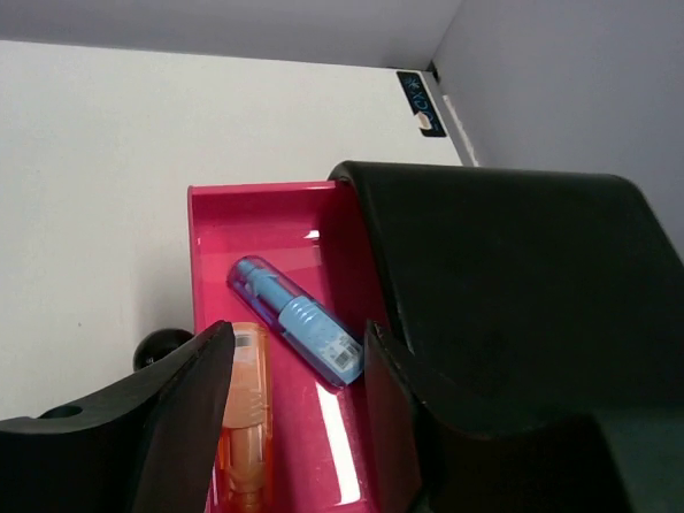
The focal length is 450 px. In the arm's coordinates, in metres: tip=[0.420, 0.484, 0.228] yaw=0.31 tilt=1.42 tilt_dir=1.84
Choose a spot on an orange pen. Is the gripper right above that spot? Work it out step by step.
Orange pen: at (241, 426)
Where the gripper would land: (262, 388)
Offset right in the picture ≈ -0.008 m
Offset up in the picture ≈ -0.017 m
Picture right, in the arm's axes = (cos(yaw), sin(yaw)) = (cos(0.31), sin(0.31)) = (0.952, 0.305)
Picture up, in the arm's axes = (-sin(yaw), cos(yaw)) = (-0.305, 0.952)
Move = offset right × picture right + offset up × picture up = -0.008 × (0.952, 0.305) + (-0.017) × (-0.305, 0.952) = (-0.002, -0.019) m
Goal = tip + move = (0.420, 0.484) + (-0.002, -0.019) = (0.418, 0.465) m
Distance to move = √((-0.002)² + (-0.019)²) = 0.019 m
Lined up (within 0.02 m)? 0.019 < 0.02, so yes
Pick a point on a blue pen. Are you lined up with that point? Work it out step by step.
Blue pen: at (293, 320)
Where the gripper would land: (262, 388)
Offset right in the picture ≈ 0.012 m
Offset up in the picture ≈ 0.034 m
Picture right, in the arm's axes = (cos(yaw), sin(yaw)) = (cos(0.31), sin(0.31)) = (0.952, 0.305)
Picture up, in the arm's axes = (-sin(yaw), cos(yaw)) = (-0.305, 0.952)
Move = offset right × picture right + offset up × picture up = 0.012 × (0.952, 0.305) + 0.034 × (-0.305, 0.952) = (0.001, 0.036) m
Goal = tip + move = (0.420, 0.484) + (0.001, 0.036) = (0.421, 0.520) m
Distance to move = √(0.001² + 0.036²) = 0.036 m
Lined up (within 0.02 m)? 0.036 ≥ 0.02, so no
